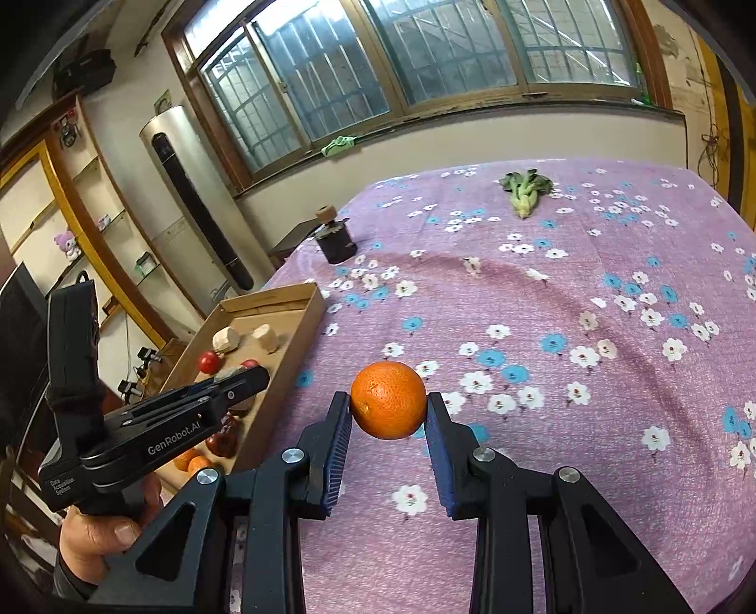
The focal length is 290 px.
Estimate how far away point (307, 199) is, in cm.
166.2
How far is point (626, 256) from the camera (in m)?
0.247
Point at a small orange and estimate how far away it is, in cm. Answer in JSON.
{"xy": [390, 401], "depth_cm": 11.4}
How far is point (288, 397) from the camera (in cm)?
28.6
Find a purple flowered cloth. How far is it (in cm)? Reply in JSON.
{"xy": [589, 333], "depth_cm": 20.5}
